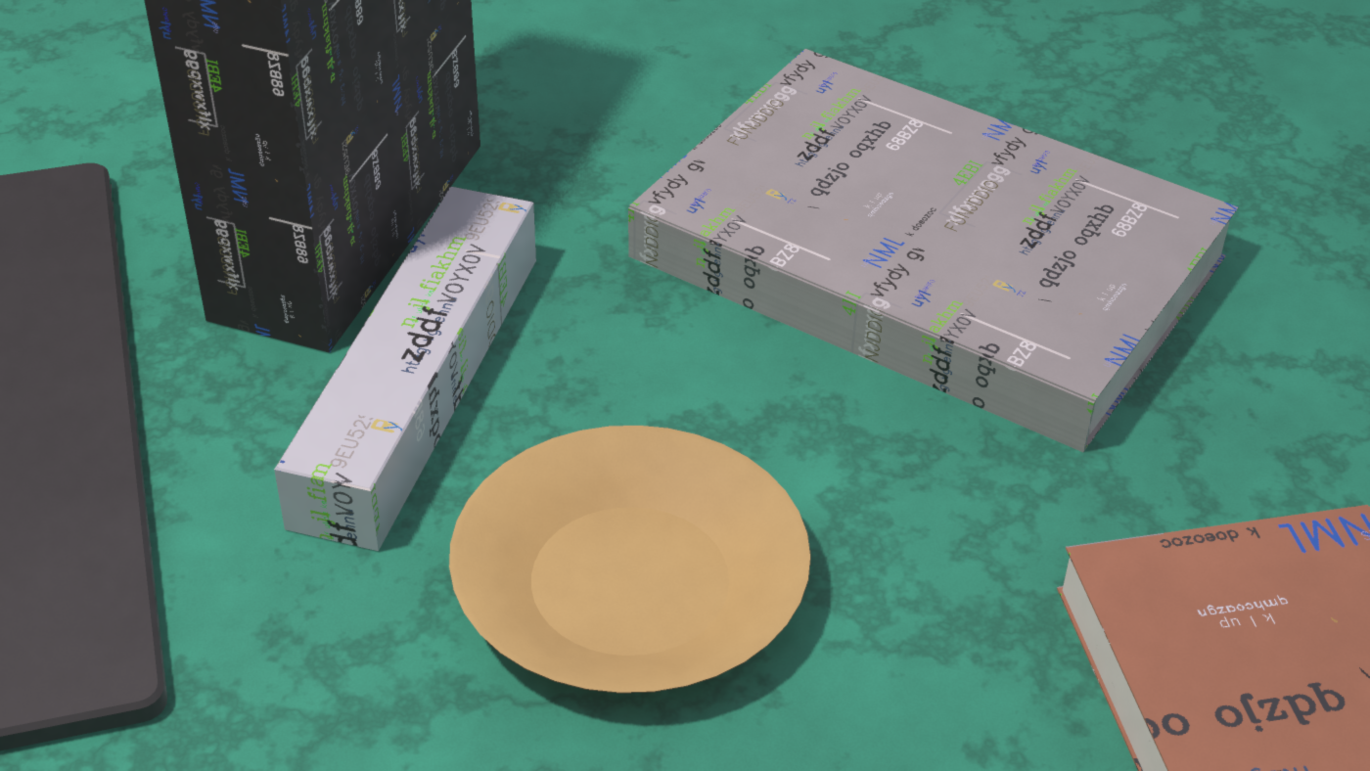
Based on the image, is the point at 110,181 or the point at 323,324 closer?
the point at 323,324

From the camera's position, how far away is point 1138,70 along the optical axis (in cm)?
107.4

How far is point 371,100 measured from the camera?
872mm

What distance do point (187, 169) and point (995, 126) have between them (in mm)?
391

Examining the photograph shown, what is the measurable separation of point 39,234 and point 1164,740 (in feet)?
1.840

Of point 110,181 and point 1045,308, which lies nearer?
point 1045,308

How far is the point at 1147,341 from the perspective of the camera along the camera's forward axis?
0.890m

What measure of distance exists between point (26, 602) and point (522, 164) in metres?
0.350

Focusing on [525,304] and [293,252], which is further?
[525,304]

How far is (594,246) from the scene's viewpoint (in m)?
0.955

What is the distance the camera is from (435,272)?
2.891 feet

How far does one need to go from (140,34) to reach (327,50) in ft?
1.011

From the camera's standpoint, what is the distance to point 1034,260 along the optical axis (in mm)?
905

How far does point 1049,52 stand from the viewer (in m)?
1.086

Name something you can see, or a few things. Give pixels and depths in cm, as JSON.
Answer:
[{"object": "book", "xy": [936, 243], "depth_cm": 91.3}, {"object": "plate", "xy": [629, 559], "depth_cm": 80.1}]

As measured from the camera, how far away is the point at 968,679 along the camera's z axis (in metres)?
0.763

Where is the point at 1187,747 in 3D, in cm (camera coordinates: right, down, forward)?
(18.0, 12.9, 71.1)

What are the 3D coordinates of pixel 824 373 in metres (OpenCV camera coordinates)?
(0.062, -0.005, 0.891)
